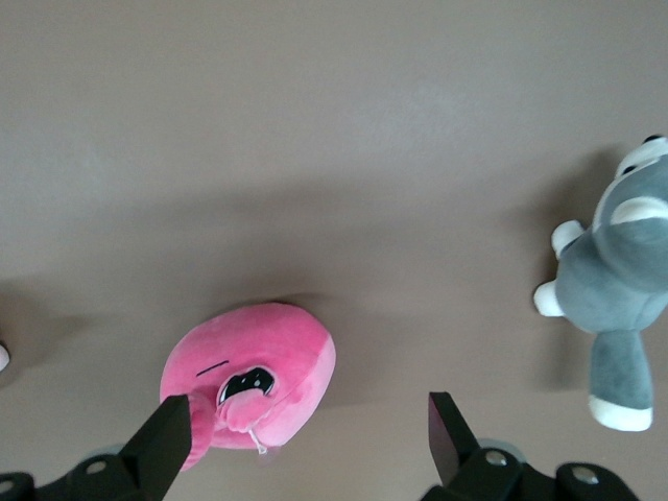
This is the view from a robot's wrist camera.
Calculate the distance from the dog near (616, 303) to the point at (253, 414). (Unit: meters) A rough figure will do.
0.35
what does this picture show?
it shows a pink plush toy and a grey and white plush toy on a plain surface, with two black gripper fingers at the bottom edge.
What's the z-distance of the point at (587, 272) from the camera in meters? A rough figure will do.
0.39
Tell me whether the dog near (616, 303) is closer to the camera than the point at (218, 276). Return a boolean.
true
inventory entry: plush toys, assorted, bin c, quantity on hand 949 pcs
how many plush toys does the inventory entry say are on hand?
the entry lists 949 pcs on hand.
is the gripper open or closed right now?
the gripper is open, with a wide gap between its two black fingers.
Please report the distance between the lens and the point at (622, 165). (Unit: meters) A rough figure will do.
0.37
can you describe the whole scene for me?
a round pink plush with an open mouth sits on a plain greyish-beige surface near the left black gripper finger. a grey and white stuffed animal is at the right, partly cut off by the edge of the photo. a bit of something white peeks in at the left edge, and soft shadows fall across the surface.
